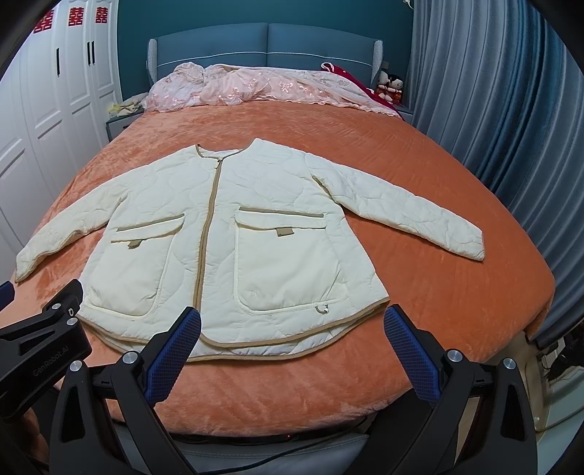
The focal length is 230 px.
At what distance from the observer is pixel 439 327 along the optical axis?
0.278 meters

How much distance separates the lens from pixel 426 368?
2.48 inches

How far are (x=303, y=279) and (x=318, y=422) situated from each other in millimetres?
190

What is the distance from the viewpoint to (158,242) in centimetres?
33.8

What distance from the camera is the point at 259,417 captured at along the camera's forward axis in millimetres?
199

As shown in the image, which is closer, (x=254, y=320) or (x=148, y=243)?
(x=254, y=320)

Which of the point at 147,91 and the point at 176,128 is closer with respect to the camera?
the point at 176,128

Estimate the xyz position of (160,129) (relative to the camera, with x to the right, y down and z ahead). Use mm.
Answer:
(-614, -510, 845)

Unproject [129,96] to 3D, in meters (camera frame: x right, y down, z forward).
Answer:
(-1.491, -1.314, 1.375)

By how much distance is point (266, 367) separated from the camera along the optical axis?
243mm

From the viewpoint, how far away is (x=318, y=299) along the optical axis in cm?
28.6

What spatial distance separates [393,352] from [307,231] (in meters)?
0.230

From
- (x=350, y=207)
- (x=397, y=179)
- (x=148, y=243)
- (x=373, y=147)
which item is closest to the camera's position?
(x=148, y=243)

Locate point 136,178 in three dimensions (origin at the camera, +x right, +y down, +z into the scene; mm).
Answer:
(-408, -160, 483)

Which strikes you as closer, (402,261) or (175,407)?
(175,407)

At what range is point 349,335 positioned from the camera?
269 mm

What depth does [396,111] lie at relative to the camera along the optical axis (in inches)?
52.17

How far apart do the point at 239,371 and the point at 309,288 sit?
0.464 feet

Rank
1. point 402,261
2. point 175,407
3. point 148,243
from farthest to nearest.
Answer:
point 402,261, point 148,243, point 175,407

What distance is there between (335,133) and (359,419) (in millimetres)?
899

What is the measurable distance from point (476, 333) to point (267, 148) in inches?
25.32

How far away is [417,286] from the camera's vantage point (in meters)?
0.335

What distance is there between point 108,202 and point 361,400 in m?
0.634
